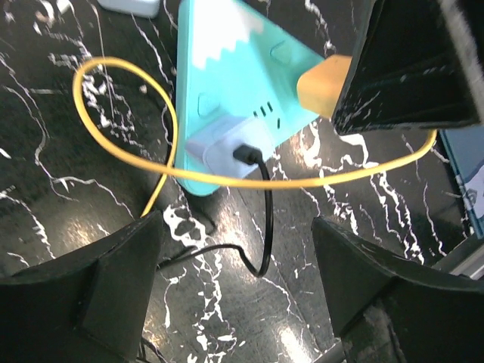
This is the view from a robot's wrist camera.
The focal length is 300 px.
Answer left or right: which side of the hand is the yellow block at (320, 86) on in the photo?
Right.
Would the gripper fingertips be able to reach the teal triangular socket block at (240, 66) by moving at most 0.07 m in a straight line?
No.
